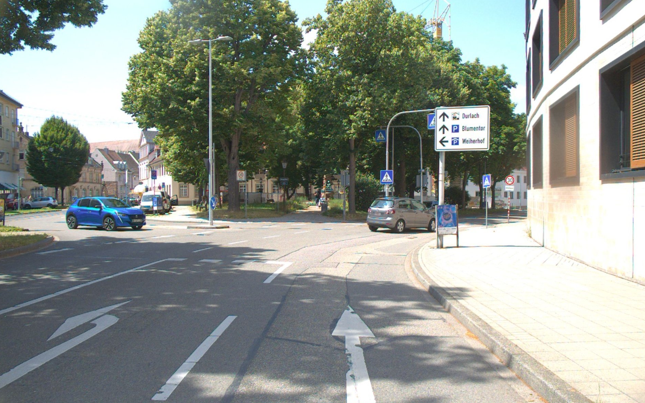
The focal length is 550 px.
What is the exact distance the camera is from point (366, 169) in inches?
2028

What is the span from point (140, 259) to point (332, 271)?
522 cm

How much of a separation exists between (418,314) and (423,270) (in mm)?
3939

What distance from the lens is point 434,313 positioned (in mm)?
7600

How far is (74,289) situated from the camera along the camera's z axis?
359 inches

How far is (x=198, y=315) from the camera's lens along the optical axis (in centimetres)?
736

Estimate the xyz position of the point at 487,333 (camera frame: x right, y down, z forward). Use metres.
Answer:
(1.85, 1.41, 6.19)

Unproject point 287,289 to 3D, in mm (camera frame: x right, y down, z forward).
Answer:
(-605, 1444, 9590)

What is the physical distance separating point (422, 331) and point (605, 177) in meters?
6.26

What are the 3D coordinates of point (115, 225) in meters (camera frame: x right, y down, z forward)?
(-9.11, 1.00, 24.50)

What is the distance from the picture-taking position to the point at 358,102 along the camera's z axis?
36843 millimetres

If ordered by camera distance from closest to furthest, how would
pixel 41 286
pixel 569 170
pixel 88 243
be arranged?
pixel 41 286 → pixel 569 170 → pixel 88 243

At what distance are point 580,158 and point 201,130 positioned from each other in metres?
29.8

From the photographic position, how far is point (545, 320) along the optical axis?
6.47m

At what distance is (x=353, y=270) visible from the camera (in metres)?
12.2

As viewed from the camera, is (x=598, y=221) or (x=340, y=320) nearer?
(x=340, y=320)

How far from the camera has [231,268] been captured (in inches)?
482

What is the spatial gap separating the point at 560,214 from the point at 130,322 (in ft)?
37.2

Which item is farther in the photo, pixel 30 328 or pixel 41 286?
pixel 41 286

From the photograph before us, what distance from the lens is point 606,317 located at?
256 inches

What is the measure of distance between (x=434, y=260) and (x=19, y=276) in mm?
9015

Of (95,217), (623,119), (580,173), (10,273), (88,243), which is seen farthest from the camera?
(95,217)
